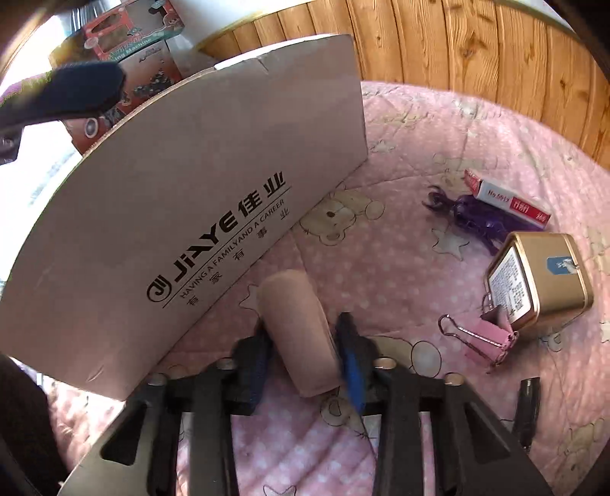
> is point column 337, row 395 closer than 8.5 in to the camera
yes
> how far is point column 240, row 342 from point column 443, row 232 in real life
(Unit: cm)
Roughly 13.8 cm.
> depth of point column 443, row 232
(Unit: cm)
It's roughly 13.7 cm from the lens.
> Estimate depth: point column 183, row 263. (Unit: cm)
I'd say 11.6 cm.
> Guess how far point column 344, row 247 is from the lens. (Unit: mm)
Looks like 151 mm.
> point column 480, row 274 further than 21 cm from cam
no
